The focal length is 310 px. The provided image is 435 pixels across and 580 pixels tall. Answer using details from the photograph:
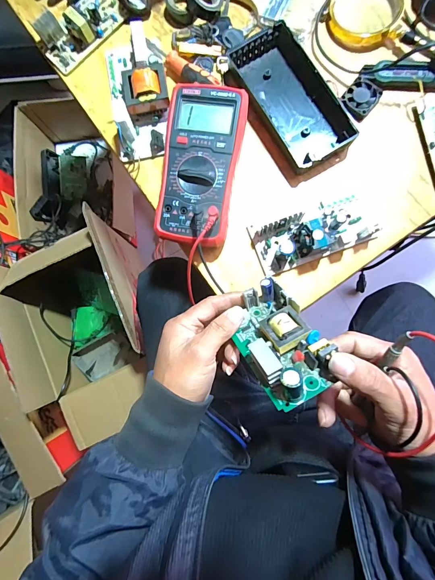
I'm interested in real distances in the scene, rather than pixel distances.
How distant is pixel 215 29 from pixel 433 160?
32.6cm

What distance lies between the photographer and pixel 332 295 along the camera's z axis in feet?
2.984

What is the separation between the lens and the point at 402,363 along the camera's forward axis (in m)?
0.268

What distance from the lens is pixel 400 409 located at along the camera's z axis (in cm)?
23.9

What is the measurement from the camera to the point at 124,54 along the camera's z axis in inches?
16.86

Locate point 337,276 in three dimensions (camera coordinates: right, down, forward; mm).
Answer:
(148, -16, 382)

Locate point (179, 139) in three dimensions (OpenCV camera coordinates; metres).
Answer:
(-0.044, -0.175, 0.361)

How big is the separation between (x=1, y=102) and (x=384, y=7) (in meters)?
1.155

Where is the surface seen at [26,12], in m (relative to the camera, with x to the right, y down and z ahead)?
(-0.280, -0.407, 0.454)

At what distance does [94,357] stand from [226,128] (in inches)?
25.75

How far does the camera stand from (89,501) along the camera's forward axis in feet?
0.882

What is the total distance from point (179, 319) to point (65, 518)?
0.199 m

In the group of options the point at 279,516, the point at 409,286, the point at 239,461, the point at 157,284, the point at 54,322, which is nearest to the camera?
the point at 279,516

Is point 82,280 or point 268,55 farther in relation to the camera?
point 82,280

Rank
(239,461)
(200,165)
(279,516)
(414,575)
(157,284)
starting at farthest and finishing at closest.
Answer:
(157,284) > (239,461) > (200,165) > (279,516) > (414,575)

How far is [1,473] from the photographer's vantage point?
0.711 meters

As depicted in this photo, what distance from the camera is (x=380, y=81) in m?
0.387

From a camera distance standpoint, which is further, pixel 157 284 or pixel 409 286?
pixel 409 286

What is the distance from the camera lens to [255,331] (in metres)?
0.316

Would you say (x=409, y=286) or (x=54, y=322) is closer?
(x=409, y=286)

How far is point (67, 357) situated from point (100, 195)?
46.9 centimetres

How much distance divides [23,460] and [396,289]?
0.810 m

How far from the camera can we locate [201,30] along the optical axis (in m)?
0.400
